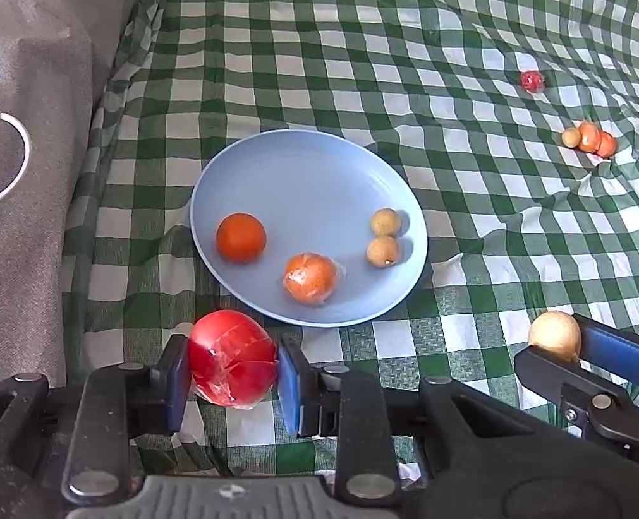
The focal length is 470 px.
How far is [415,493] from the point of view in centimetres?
6.3

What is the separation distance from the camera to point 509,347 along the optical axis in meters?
0.372

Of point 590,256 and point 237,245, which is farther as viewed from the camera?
point 590,256

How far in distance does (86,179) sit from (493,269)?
36.1 centimetres

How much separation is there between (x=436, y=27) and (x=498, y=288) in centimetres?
38.3

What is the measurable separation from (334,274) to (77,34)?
27.3 centimetres

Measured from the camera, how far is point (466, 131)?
0.504 meters

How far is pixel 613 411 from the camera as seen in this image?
0.406ft

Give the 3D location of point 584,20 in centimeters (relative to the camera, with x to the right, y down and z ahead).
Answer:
(49.3, -40.2, 65.9)

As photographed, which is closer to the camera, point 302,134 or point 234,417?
point 234,417

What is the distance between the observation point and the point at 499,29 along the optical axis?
2.023 ft

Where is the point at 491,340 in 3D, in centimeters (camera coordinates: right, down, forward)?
(14.5, 6.7, 37.2)

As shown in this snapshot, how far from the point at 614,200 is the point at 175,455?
21.80 inches

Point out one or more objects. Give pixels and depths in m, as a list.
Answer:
- blue plate (300, 166): 0.415 m
- red fruit (232, 358): 0.133 m

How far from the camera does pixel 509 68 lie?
59.0 centimetres

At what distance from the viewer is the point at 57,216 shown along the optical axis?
9.65 inches

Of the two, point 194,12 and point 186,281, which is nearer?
point 186,281

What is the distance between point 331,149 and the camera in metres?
0.424
